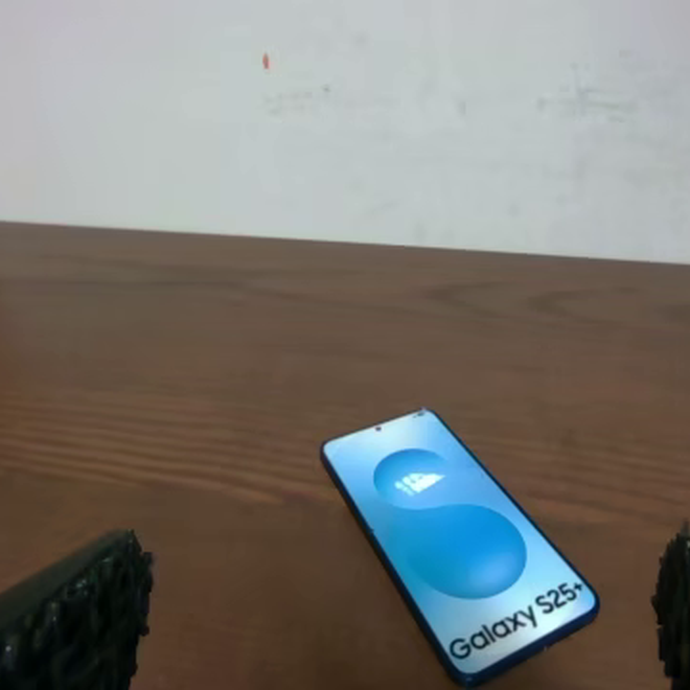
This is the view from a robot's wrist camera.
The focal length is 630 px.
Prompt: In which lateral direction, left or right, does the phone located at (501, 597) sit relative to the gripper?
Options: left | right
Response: right

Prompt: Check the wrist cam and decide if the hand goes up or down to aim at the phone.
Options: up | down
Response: down

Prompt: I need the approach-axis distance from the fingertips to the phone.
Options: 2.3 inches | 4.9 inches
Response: 4.9 inches

